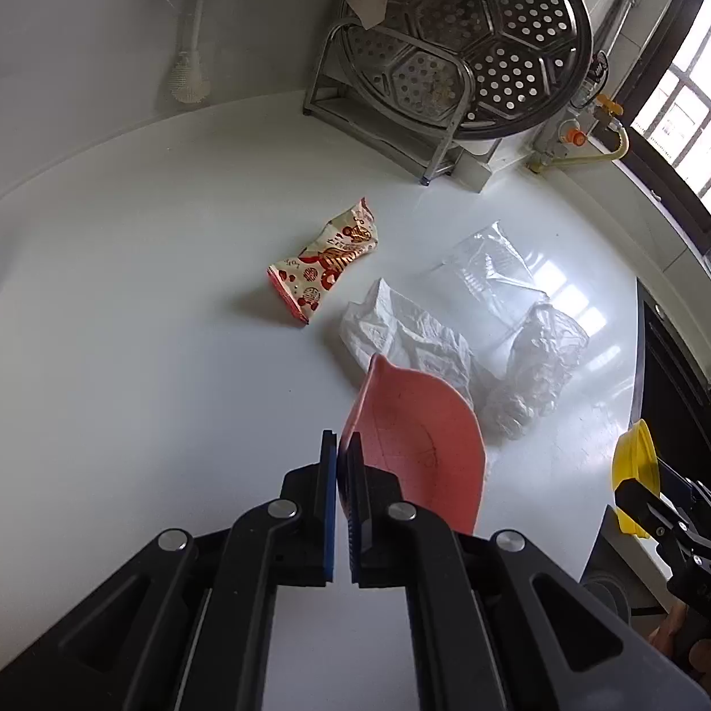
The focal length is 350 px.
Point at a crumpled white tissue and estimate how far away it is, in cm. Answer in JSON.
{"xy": [407, 333], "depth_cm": 24.1}
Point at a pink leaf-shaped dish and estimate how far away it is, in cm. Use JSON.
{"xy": [418, 456], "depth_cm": 13.8}
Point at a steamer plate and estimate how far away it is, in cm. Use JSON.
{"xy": [455, 80], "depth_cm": 28.1}
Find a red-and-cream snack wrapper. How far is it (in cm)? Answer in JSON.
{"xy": [326, 265], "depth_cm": 23.7}
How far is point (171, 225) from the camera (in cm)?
25.8
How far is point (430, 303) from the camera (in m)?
0.287
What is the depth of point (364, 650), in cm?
14.6
